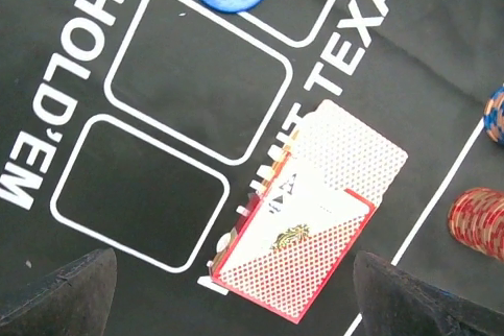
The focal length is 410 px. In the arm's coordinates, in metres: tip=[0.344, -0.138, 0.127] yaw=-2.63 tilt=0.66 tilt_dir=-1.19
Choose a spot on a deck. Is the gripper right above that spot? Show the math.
Deck: at (305, 213)
Spot straight below the gripper: (217, 200)
Gap right in the picture ≈ 0.051 m
Gap up in the picture ≈ -0.003 m
Picture right, in the arm's axes = (cos(yaw), sin(yaw)) = (cos(-2.63), sin(-2.63)) = (-0.872, -0.490)
Picture up, in the arm's axes = (-sin(yaw), cos(yaw)) = (0.490, -0.872)
Move = gap right × picture right + gap up × picture up = 0.051 × (-0.872, -0.490) + (-0.003) × (0.490, -0.872) = (-0.046, -0.022) m
New position = tip + move = (0.344, -0.138) + (-0.046, -0.022) = (0.298, -0.160) m
Distance to move = √((-0.046)² + (-0.022)²) = 0.051 m
Lined up (within 0.02 m)? 0.051 ≥ 0.02, so no
